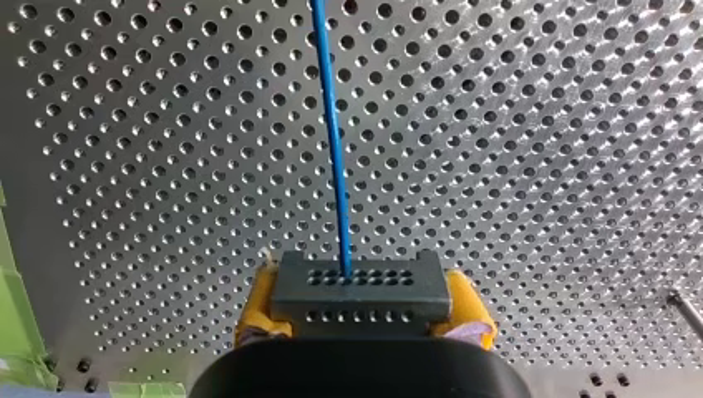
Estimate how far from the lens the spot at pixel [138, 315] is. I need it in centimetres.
43.1
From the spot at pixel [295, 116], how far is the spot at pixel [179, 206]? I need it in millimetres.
114
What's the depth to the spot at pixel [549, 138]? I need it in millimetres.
347
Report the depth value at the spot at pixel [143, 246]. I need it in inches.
15.2
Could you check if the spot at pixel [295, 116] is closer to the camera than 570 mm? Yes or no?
yes
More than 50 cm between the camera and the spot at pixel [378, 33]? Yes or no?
no
